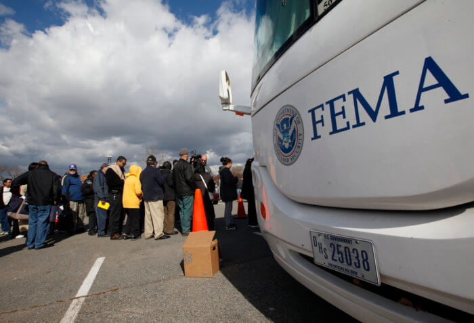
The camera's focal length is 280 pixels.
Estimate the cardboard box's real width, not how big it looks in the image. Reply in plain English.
It measures about 0.46 metres.
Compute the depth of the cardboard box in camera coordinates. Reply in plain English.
I'd say 3.61 metres.
